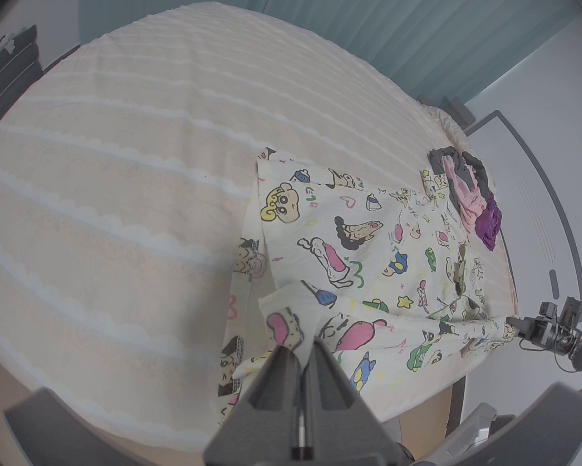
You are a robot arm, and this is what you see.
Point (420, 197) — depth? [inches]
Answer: About 12.8in
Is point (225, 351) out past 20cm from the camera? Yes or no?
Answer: No
